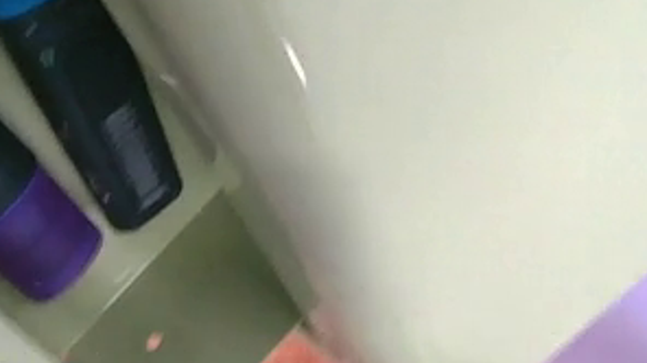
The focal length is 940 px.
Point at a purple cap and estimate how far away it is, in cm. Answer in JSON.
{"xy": [36, 239], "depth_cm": 22.0}
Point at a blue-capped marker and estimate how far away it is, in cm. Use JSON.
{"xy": [46, 22], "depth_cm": 20.1}
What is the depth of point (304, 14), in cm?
12.9
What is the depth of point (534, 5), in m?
0.155
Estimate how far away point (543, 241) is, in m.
0.199
